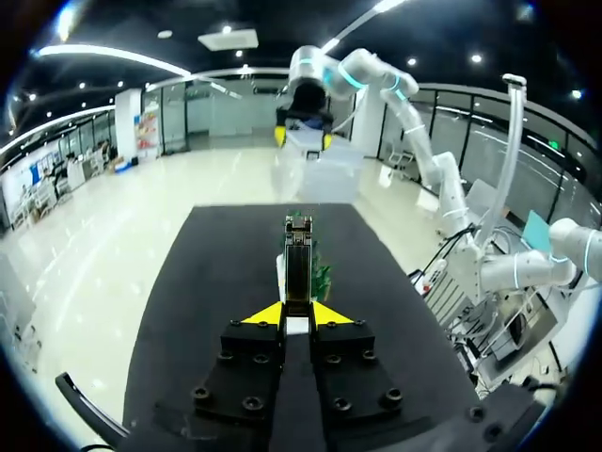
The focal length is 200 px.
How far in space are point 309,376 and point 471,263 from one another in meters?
0.678

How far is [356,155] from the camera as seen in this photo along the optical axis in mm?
2391

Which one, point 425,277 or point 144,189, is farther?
point 144,189

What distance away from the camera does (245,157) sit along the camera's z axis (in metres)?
4.258

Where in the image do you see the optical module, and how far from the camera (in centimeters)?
[298, 264], 12.9 centimeters

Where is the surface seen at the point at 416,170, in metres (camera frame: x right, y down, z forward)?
(2.937, -1.514, 4.385)

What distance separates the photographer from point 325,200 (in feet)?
8.539

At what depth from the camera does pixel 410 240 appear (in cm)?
208.6

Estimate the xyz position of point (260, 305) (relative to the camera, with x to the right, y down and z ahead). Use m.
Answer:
(-0.093, 0.165, 0.400)

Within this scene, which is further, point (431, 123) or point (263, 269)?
point (431, 123)

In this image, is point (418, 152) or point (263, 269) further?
point (418, 152)

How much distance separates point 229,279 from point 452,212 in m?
0.832

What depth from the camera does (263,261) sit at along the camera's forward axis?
521 mm

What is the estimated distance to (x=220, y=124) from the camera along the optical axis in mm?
4554

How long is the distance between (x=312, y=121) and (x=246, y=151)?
16.049ft

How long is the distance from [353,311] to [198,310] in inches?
13.46

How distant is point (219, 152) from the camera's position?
15.230 feet

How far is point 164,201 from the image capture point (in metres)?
2.378

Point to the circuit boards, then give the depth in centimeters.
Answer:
(321,275), 31.8 centimeters
